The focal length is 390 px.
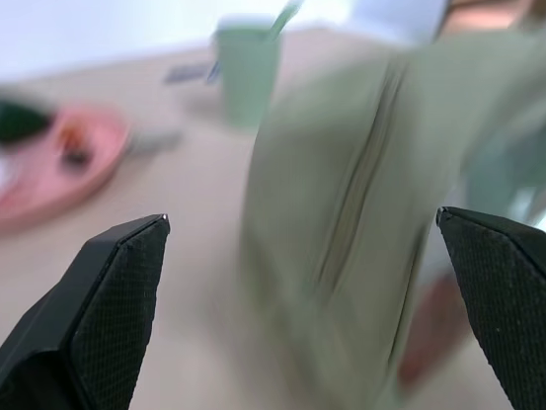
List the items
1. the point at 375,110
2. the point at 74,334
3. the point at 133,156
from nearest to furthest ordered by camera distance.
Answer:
1. the point at 74,334
2. the point at 375,110
3. the point at 133,156

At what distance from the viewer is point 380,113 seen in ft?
0.366

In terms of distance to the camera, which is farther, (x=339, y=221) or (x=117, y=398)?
(x=339, y=221)

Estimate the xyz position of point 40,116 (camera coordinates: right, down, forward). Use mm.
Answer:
(-224, -86, 370)

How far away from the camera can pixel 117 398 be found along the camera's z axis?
70 mm

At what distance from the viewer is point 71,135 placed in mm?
363

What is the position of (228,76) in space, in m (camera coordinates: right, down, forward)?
(-0.045, -0.131, 0.395)

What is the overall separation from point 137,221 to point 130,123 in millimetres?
367

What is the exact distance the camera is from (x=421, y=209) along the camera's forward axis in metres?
0.115

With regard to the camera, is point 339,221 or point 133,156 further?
point 133,156

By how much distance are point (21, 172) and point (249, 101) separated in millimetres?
223

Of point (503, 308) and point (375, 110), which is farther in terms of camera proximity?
point (375, 110)

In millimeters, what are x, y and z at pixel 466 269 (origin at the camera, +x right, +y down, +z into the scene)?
(46, 15, 92)

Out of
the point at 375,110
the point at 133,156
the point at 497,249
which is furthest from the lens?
the point at 133,156

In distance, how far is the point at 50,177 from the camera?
0.328 m

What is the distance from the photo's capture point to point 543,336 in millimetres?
66

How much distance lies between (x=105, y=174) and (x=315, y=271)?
0.804ft

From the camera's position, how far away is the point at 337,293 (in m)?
0.142

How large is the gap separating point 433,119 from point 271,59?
0.314 meters

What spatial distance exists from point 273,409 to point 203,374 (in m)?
0.042

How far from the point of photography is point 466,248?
9.2cm

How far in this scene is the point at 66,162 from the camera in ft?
1.100

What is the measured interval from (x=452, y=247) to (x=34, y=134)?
38.7cm
